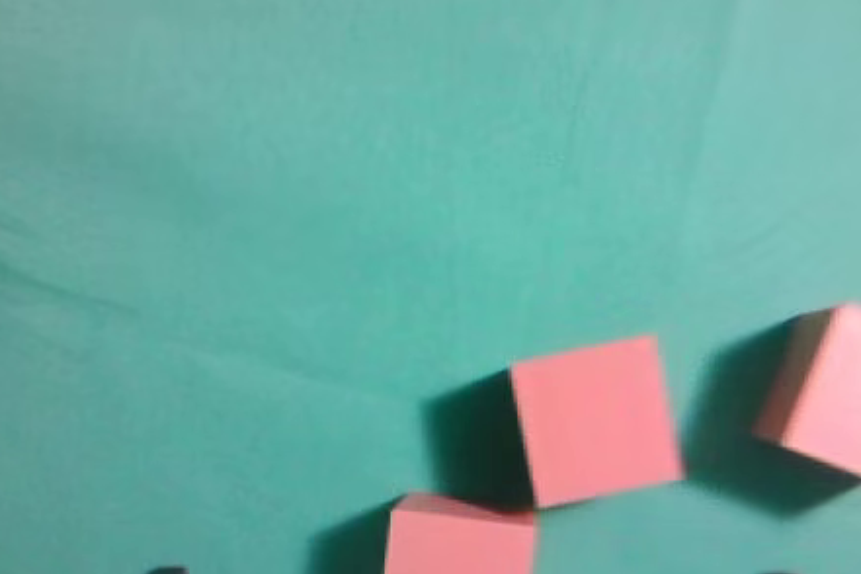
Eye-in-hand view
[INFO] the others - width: 3 cm
